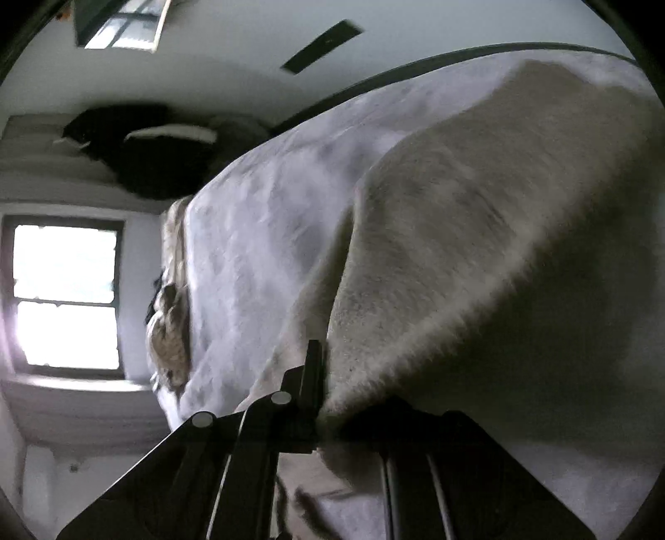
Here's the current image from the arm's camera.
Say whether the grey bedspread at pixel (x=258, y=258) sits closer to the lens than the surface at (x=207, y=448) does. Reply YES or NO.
NO
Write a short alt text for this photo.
A black gripper holds a fuzzy tan blanket over a bed with a pale sheet, in a room seen sideways.
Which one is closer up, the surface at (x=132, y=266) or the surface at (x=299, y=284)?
The surface at (x=299, y=284) is in front.
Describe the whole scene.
A black gripper is closed on a fuzzy tan or grey-brown blanket lying over a pale sheet on what looks like a bed. The view is turned sideways, with a bright window on the left and a dark heap near the wall above it. Some bunched beige fabric sits at the edge of the bed.
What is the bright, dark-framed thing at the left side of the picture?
It is a window with daylight coming through it.
